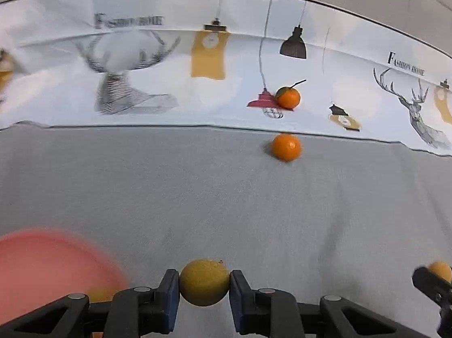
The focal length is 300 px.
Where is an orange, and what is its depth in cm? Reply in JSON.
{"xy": [286, 146], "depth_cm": 37.8}
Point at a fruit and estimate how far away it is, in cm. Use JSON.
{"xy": [203, 277], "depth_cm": 13.4}
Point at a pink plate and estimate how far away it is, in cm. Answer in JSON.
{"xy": [21, 272], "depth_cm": 24.3}
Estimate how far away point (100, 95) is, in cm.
42.3
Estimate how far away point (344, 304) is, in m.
0.092
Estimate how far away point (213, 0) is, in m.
0.412
